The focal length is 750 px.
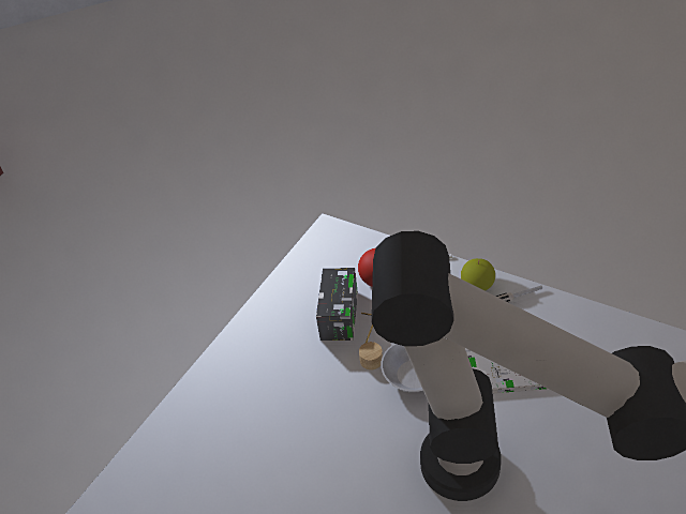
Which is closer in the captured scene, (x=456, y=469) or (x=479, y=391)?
(x=479, y=391)

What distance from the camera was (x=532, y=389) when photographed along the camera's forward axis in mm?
1292

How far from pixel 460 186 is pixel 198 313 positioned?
3.346 ft

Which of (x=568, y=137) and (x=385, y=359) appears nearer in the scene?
(x=385, y=359)

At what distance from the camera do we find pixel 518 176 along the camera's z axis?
8.810 feet

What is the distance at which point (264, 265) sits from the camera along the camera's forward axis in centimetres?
248.2

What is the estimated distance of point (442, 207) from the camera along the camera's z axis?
260.4cm

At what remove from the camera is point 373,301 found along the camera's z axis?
2.914 ft

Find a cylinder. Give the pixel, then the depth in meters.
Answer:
[370,356], 1.343 meters

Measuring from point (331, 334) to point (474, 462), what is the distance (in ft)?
1.32

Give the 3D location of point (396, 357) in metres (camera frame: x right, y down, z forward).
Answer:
(0.096, 0.181, 1.353)

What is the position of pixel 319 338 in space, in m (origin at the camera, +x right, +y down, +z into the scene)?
(-0.043, 0.154, 1.411)

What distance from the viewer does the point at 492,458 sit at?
117.0cm

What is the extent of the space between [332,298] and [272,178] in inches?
58.35

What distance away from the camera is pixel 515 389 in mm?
1290

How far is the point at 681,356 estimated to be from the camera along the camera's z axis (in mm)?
1316

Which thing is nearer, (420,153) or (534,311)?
(534,311)

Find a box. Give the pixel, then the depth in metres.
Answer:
(337, 304), 1.381 metres

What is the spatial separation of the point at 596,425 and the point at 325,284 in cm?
53.7
